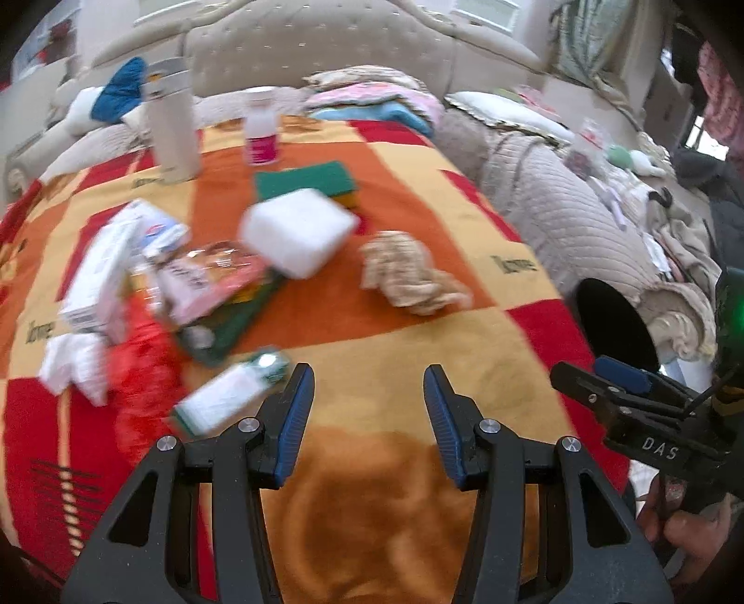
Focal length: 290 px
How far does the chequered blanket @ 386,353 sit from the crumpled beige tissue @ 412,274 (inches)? 2.3 inches
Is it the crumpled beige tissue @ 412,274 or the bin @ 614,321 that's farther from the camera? the bin
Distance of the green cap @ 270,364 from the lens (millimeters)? 152 millimeters
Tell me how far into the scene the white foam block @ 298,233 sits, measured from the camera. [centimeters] 17.7 centimeters
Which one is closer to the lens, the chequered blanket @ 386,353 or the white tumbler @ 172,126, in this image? the chequered blanket
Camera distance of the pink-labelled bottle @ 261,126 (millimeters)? 291 millimeters
